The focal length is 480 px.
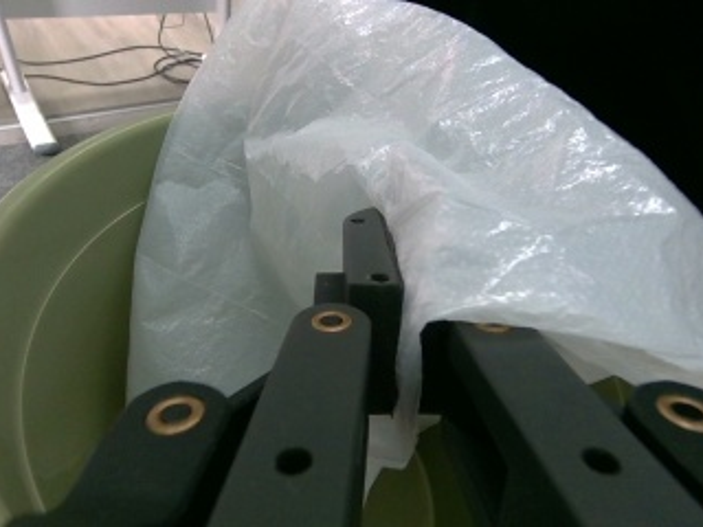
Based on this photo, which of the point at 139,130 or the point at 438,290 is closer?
the point at 438,290

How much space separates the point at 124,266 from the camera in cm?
18.2

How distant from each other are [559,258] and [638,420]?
0.121 ft

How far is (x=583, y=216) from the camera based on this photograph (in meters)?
0.10

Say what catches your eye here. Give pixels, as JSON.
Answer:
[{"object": "film", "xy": [504, 187]}]

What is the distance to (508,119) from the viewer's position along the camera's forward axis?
118 mm

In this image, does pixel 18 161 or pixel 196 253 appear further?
pixel 18 161

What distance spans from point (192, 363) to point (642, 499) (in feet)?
0.48

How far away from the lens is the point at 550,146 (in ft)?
0.36

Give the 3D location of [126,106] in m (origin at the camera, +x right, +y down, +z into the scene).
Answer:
(-0.808, -0.563, 1.707)

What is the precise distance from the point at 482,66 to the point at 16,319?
14.7 centimetres

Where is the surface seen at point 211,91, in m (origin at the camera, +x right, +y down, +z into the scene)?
(-0.050, -0.062, 0.172)

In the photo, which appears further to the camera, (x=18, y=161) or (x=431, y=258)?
(x=18, y=161)

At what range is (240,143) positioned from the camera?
0.17 metres

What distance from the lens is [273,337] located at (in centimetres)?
16.9

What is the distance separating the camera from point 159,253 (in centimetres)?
17.2

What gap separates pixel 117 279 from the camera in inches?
7.07

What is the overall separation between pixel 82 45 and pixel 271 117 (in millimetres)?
2279
